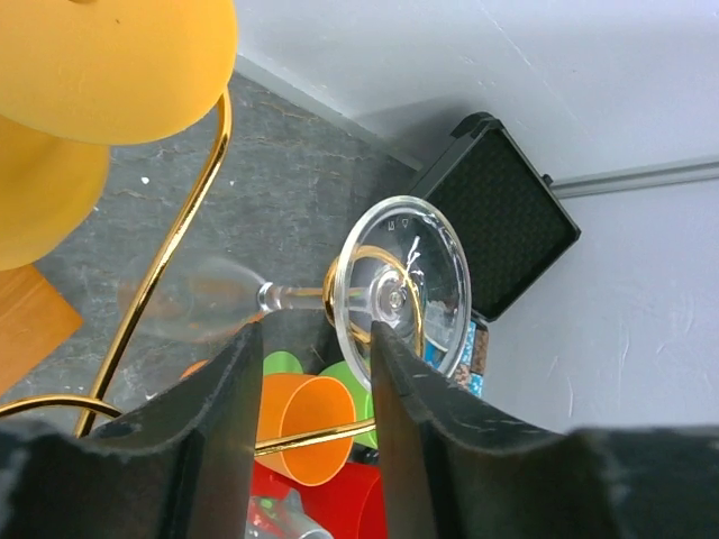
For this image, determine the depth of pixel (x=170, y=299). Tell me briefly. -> The depth of pixel (x=170, y=299) is 45.4 cm.
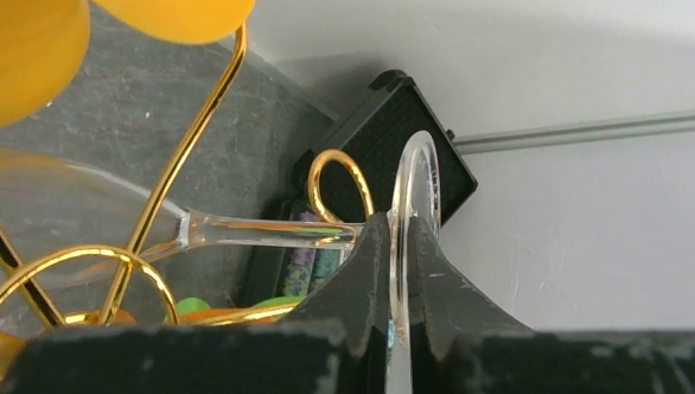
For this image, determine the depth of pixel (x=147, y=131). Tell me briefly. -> The depth of pixel (x=147, y=131) is 54.1 cm.
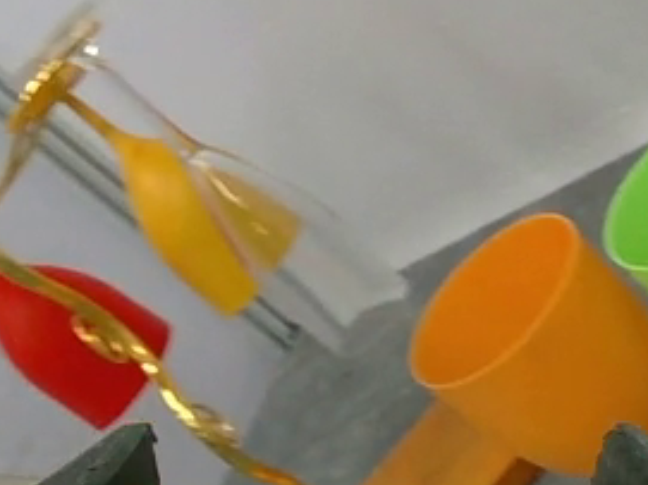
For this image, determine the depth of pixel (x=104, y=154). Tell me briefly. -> The depth of pixel (x=104, y=154) is 103.3 cm.
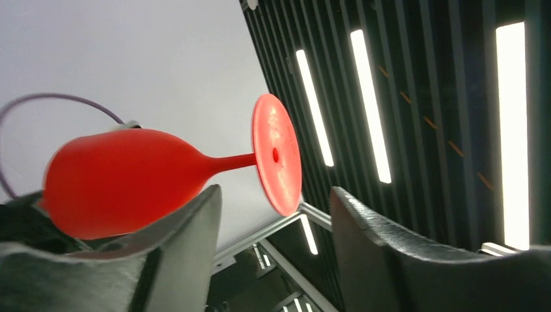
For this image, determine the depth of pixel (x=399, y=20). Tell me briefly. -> The depth of pixel (x=399, y=20) is 155.8 cm.
